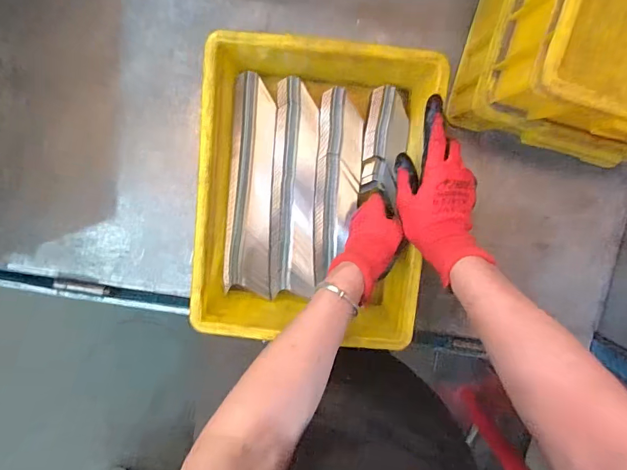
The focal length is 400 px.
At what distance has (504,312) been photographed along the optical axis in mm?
346

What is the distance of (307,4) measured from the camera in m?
0.54

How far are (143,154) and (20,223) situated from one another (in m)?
0.21

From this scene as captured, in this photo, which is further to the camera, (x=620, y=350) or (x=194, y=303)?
(x=620, y=350)

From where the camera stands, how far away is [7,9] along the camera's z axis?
517 millimetres

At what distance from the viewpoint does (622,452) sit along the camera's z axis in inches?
9.98

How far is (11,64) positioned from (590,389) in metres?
0.73

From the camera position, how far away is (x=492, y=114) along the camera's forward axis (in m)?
0.43

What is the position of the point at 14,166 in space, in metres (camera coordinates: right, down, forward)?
(-0.420, -0.097, 0.569)

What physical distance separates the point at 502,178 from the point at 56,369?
80.0cm

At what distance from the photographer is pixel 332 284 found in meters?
0.42

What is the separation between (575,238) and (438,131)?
0.33 meters

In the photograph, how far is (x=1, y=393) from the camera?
641mm

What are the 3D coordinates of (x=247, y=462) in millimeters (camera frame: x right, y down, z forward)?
(-52, 177, 315)

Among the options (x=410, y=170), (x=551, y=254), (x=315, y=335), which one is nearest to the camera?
(x=315, y=335)

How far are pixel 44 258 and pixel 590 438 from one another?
2.209 feet

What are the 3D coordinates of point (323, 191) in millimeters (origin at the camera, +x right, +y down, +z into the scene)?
(13, -58, 540)

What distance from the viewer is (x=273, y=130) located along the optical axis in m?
0.53

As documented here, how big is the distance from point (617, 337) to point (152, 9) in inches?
30.44

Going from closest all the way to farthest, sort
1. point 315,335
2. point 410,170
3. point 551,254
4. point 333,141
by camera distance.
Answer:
1. point 315,335
2. point 410,170
3. point 333,141
4. point 551,254

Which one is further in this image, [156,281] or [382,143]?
[156,281]

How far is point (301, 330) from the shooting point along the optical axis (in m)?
0.38

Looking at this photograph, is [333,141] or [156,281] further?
[156,281]
